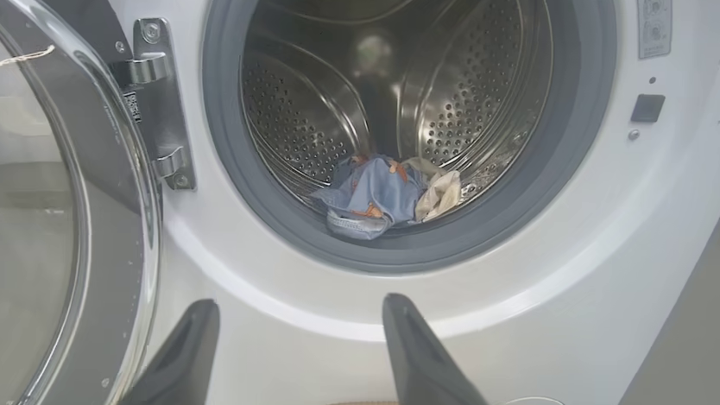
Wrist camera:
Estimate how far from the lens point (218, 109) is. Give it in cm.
Close to 32.6 cm.
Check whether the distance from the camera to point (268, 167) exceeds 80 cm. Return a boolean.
false
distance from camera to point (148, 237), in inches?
Looks like 8.2 in.
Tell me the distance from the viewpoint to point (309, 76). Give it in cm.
The camera is 59.7 cm from point (309, 76).
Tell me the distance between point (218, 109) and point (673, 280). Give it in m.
About 0.436 m, straight-line.
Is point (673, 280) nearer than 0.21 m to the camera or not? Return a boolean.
false
